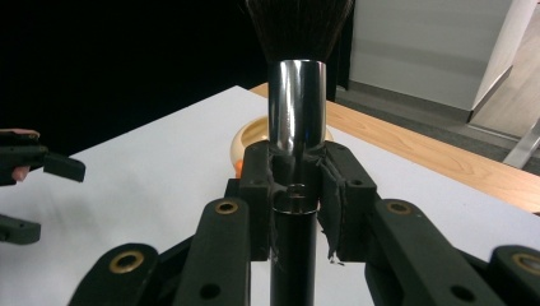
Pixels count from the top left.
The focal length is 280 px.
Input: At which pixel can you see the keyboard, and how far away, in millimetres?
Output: no keyboard visible
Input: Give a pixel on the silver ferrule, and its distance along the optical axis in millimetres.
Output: (296, 106), 90 mm
